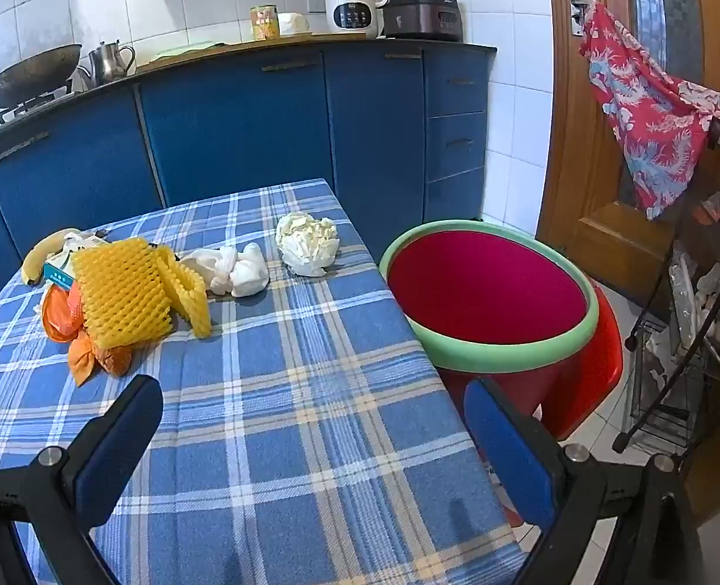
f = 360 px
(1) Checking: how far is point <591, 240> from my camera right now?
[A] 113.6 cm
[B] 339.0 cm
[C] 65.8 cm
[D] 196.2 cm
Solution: [A] 113.6 cm
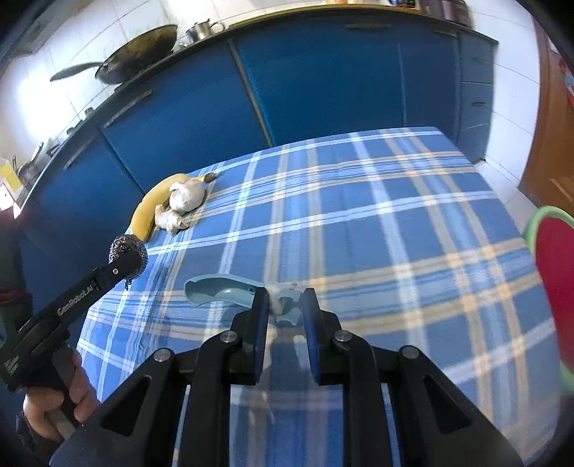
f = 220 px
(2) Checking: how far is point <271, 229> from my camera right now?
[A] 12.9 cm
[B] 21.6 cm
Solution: [B] 21.6 cm
